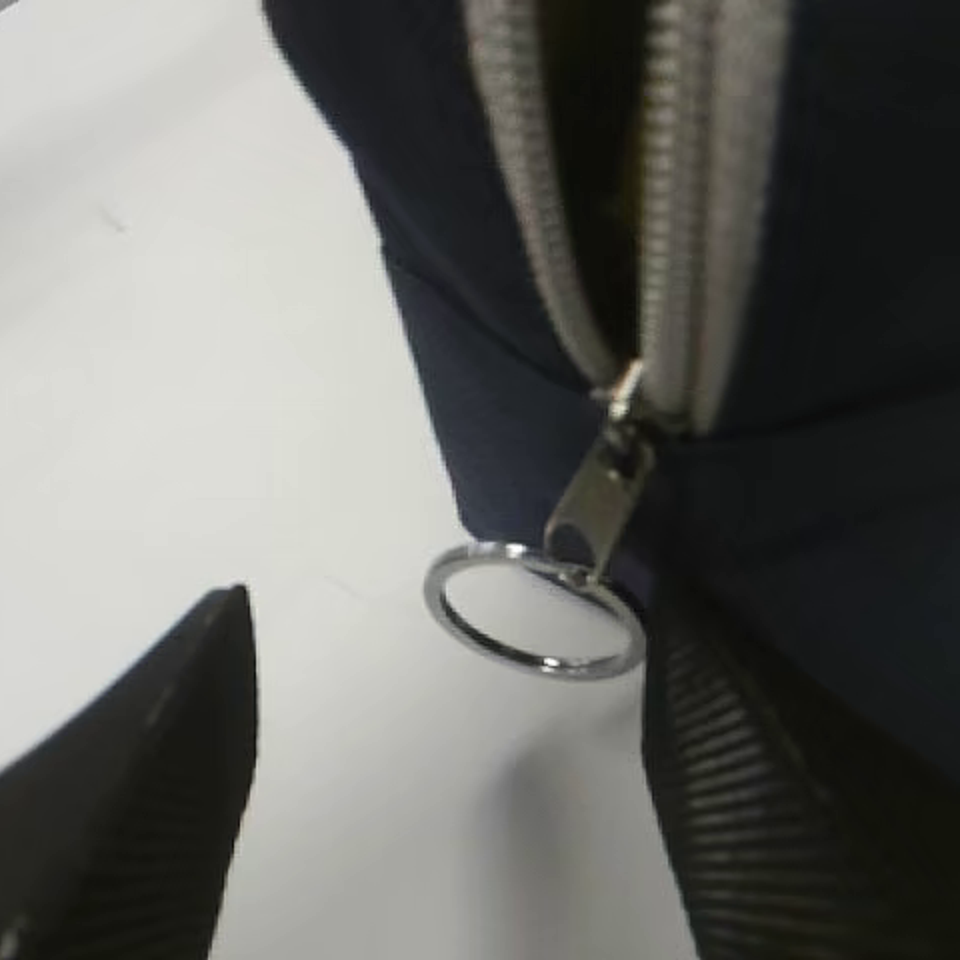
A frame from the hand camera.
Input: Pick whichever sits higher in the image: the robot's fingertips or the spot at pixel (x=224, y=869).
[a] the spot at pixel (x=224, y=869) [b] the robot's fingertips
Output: b
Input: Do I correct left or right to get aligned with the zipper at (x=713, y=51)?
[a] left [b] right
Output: b
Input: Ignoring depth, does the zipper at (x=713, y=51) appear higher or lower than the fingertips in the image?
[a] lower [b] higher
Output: b
